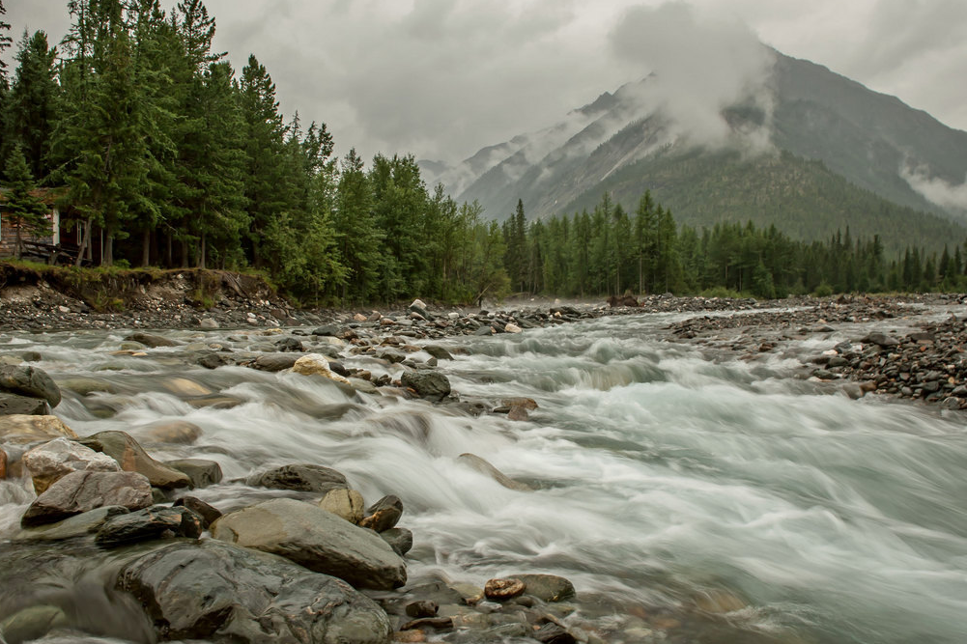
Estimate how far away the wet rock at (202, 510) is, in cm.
444.5
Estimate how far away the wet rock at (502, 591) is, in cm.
405.5
